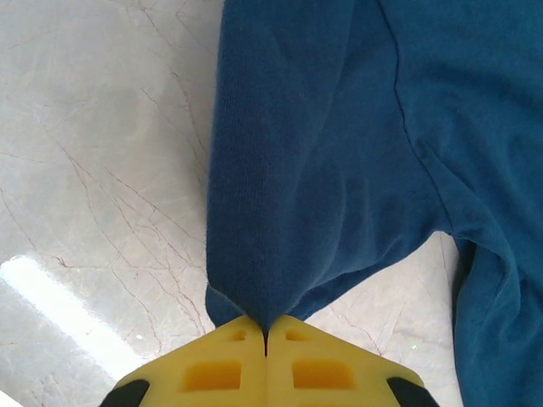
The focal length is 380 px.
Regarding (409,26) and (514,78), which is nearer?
(409,26)

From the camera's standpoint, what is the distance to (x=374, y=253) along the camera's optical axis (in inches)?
8.46

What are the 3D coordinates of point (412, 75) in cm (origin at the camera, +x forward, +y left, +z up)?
(20.6, -7.6, 7.0)

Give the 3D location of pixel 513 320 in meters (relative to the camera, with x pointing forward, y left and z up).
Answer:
(0.282, -0.177, -0.085)

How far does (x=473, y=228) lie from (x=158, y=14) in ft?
0.684

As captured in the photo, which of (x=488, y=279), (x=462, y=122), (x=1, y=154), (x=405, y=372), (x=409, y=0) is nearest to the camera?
(x=405, y=372)

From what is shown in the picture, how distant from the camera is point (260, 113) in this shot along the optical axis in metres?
0.135

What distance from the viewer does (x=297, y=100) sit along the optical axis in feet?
0.522

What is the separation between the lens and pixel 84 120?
0.500ft

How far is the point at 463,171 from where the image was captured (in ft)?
0.764

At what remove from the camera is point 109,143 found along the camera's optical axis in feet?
0.518

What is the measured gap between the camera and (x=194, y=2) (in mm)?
159

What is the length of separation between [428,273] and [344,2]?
172 mm

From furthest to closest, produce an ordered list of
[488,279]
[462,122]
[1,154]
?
[488,279] > [462,122] > [1,154]

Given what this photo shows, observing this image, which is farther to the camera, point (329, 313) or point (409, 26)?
point (329, 313)

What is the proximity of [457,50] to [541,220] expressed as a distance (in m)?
0.134

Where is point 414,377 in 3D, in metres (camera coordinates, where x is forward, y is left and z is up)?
(0.065, -0.024, -0.029)

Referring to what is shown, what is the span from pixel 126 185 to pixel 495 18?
224mm

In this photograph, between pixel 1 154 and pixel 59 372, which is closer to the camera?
pixel 1 154

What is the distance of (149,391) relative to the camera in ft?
0.198

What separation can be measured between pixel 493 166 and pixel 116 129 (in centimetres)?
21.6

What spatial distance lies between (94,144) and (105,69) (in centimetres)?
3.1

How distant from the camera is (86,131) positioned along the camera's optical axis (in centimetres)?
15.4
